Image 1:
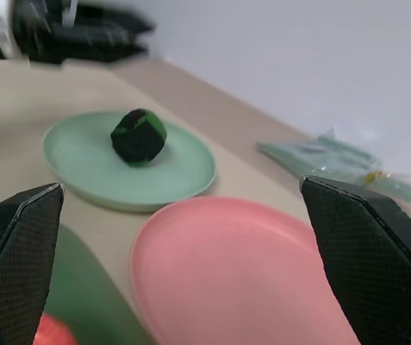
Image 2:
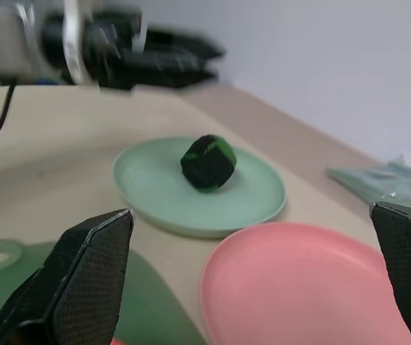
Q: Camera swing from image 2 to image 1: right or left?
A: Right
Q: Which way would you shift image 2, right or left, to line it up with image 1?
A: Left
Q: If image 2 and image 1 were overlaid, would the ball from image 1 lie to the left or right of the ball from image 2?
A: Left
